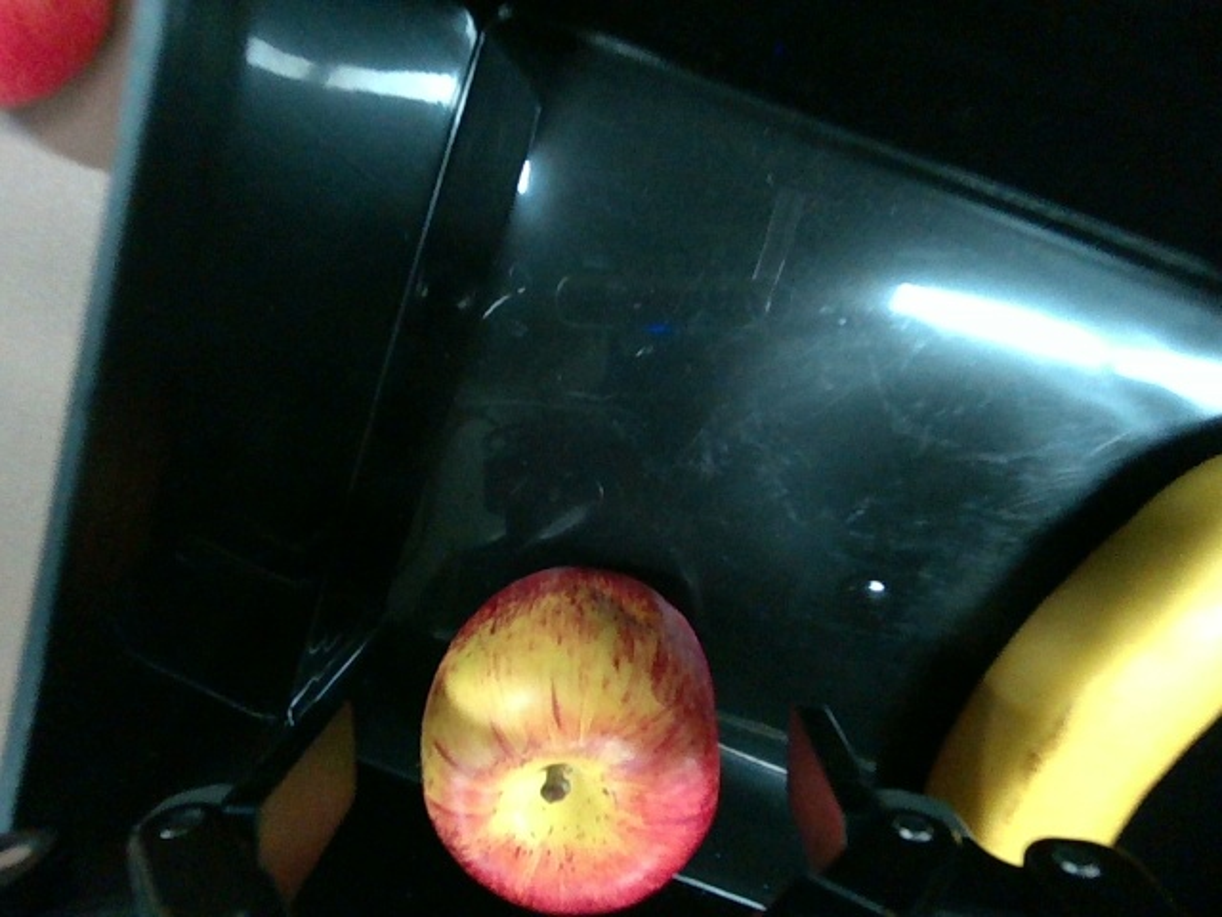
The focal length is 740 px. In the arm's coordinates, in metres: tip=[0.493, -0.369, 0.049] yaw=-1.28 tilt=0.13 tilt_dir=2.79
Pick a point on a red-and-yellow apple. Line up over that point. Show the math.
Red-and-yellow apple: at (569, 765)
Spot straight below the gripper: (570, 746)
Offset right in the image ~ 0.002 m
Offset up in the image ~ 0.003 m
Image right, in the arm's axes = (cos(yaw), sin(yaw)) = (cos(-1.28), sin(-1.28)) = (0.287, -0.958)
Image up, in the arm's axes = (-sin(yaw), cos(yaw)) = (0.958, 0.287)
Move = offset right * image right + offset up * image up = 0.002 * (0.287, -0.958) + 0.003 * (0.958, 0.287) = (0.003, -0.001) m
New position = tip + move = (0.493, -0.369) + (0.003, -0.001) = (0.496, -0.370) m
Length of the move = sqrt(0.003**2 + (-0.001)**2) = 0.003 m
Lined up before the move (within 0.02 m)? 0.003 < 0.02, so yes
